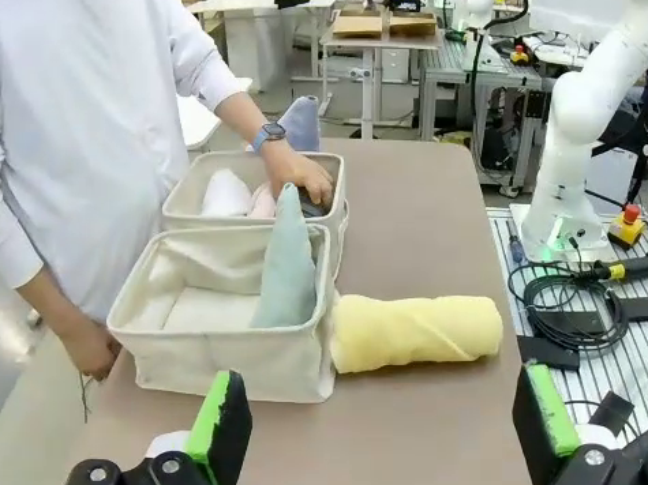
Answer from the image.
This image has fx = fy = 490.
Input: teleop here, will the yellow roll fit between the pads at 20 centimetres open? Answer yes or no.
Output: yes
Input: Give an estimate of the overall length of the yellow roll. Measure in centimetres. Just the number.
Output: 22.7
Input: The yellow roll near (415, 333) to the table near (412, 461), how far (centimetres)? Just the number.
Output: 16.5
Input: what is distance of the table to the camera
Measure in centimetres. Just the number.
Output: 55.5
